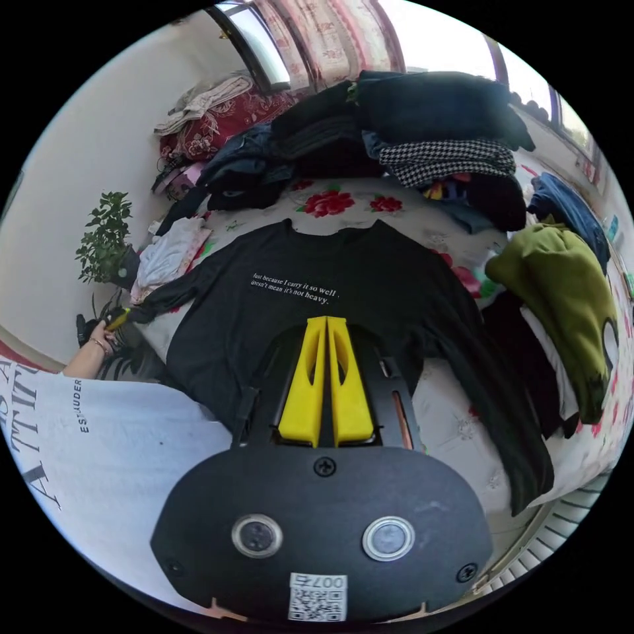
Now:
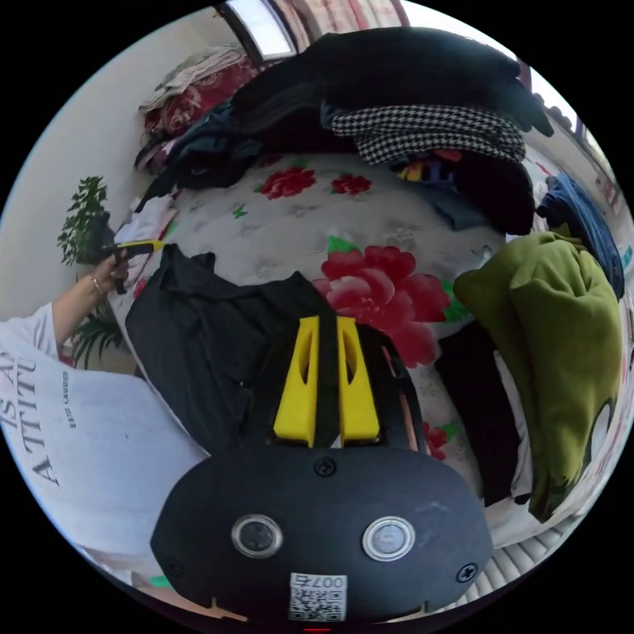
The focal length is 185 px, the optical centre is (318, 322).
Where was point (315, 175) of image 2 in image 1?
[351, 197]
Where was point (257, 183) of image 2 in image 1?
[297, 204]
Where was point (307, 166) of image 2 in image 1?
[341, 189]
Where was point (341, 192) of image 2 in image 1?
[380, 210]
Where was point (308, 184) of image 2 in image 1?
[349, 204]
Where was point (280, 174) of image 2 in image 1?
[318, 196]
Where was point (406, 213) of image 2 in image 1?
[434, 224]
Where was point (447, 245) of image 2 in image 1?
[469, 245]
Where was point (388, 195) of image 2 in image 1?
[417, 211]
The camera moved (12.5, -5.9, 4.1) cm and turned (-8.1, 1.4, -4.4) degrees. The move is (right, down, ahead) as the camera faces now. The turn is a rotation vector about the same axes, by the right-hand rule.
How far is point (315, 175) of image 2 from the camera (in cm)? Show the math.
In image 1: (351, 197)
Lens distortion: too large to triangulate
Depth ≈ 37.5 cm
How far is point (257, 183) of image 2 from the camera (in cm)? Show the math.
In image 1: (297, 204)
Lens distortion: too large to triangulate
Depth ≈ 42.3 cm
